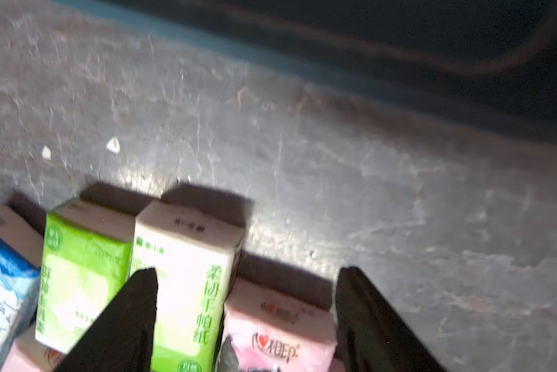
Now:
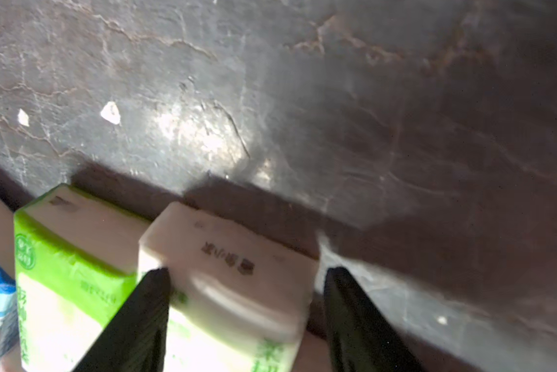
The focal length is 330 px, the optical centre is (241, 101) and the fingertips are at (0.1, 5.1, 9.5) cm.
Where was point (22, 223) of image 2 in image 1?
[53, 218]
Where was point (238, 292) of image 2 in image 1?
[195, 239]
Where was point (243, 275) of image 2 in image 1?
[198, 232]
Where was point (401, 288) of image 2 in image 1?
[290, 239]
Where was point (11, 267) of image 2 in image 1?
[38, 255]
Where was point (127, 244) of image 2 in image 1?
[125, 227]
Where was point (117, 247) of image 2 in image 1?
[119, 229]
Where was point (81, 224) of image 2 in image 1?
[93, 217]
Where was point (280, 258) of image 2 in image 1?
[220, 225]
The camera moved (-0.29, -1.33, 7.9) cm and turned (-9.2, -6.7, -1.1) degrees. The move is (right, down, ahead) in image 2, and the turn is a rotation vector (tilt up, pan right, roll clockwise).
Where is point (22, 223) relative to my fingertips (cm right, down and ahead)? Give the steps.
Match in image 1: (53, 218)
Lens distortion: small
With the camera's turn undone = (53, 218) rotated by (9.2, 6.7, 1.1) degrees = (106, 153)
Disparity in x = 106 − 22 = 84 px
Pixels from centre = 106 − 241 = -135 px
Depth = (focal length × move right − pixels from centre × move ahead) / disparity = (330 × (-0.29) − (-135) × 7.9) / 84 = (-95.7 − (-1066.5)) / 84 = 970.8 / 84 = 11.6 cm
Right of the camera ≈ -7.7 cm
Down from the camera ≈ 4.0 cm
Offset = (right, down, depth) − fingertips = (-7.7, 4.0, 11.6) − (0.1, 5.1, 9.5) = (-7.8, -1.1, 2.1) cm
If I closed now, would that point be between the fingertips? no
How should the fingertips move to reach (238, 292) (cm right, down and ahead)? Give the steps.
Match in image 1: (195, 239)
Lens distortion: small
With the camera's turn undone = (195, 239) rotated by (9.2, 6.7, 1.1) degrees = (233, 179)
Disparity in y = 179 − 292 = -113 px
Pixels from centre = 179 − 101 = 78 px
Depth = (focal length × move down − pixels from centre × move ahead) / disparity = (330 × (-1.33) − 78 × 7.9) / (-113) = (-438.9 − 616.2) / (-113) = -1055.1 / (-113) = 9.3 cm
Right of the camera ≈ -0.1 cm
Down from the camera ≈ 5.1 cm
Offset = (right, down, depth) − fingertips = (-0.1, 5.1, 9.3) − (0.1, 5.1, 9.5) = (-0.2, 0.0, -0.2) cm
If I closed now, would that point be between the fingertips? yes
